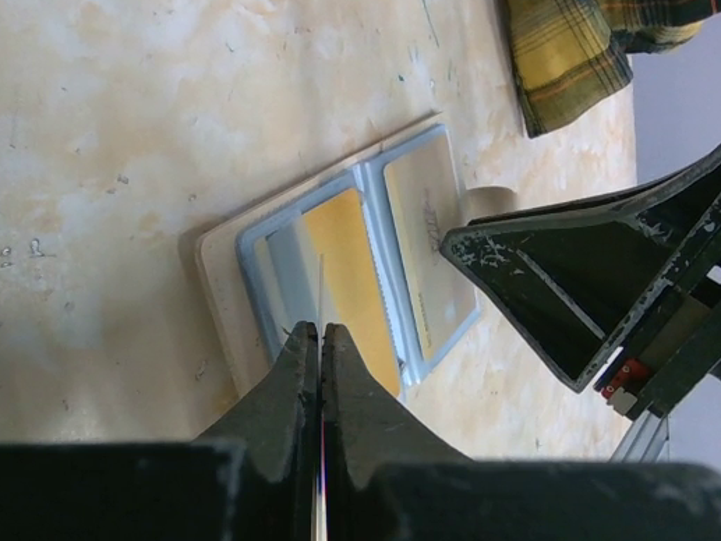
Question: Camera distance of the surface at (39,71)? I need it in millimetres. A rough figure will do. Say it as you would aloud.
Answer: one hundred thirty-one millimetres

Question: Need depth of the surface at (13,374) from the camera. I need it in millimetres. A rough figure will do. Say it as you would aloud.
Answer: one hundred twenty-nine millimetres

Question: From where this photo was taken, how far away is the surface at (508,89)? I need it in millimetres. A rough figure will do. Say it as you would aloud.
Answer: three hundred forty millimetres

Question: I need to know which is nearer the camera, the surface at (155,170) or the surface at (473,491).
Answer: the surface at (473,491)

